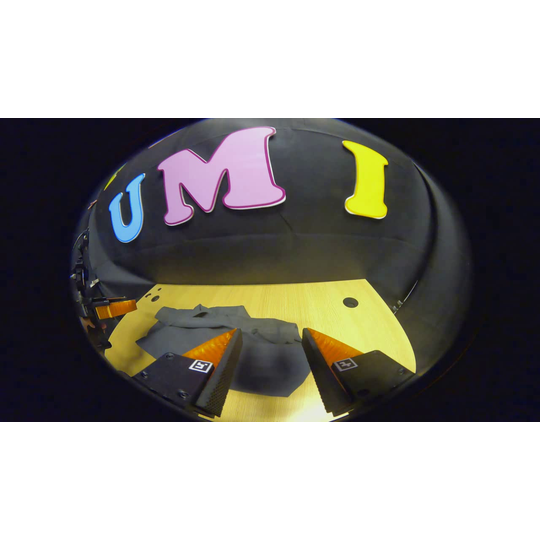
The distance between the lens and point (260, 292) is 19.1 inches.
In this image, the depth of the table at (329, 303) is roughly 15.6 inches.
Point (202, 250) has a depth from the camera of 15.6 inches.
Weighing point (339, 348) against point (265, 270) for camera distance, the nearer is point (339, 348).
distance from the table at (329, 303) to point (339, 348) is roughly 13.1 inches
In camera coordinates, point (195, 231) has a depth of 13.5 inches.
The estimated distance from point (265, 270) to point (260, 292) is 3.7 inches.
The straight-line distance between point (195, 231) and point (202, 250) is 3.0 inches.
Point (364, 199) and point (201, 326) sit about 24.1 inches from each other.
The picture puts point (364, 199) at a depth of 9.8 inches.
